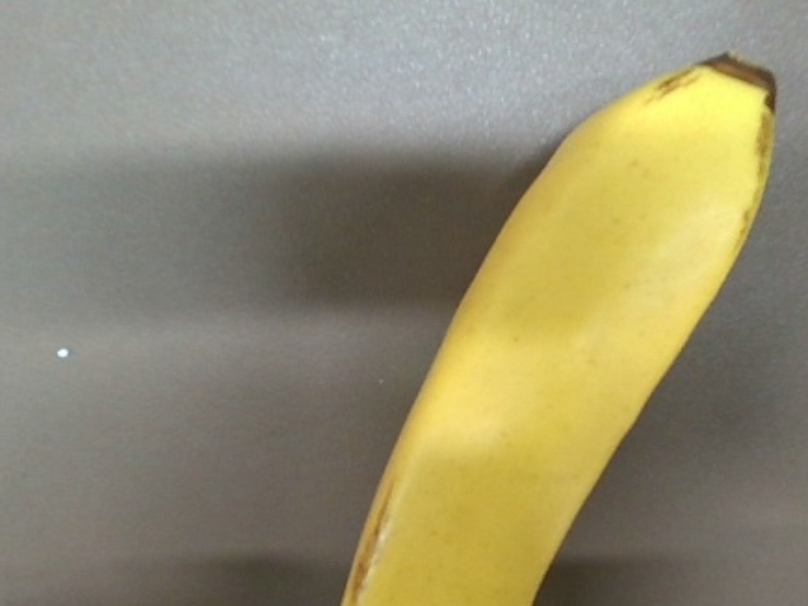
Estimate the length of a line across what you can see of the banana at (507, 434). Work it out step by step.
Actual span ≈ 3.2 cm
Edges: (419, 395), (597, 475)
Span in pixels = √((597 − 419)² + (475 − 395)²) = 195 px
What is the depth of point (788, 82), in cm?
13.0
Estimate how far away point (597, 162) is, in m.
0.106
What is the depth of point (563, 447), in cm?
11.3
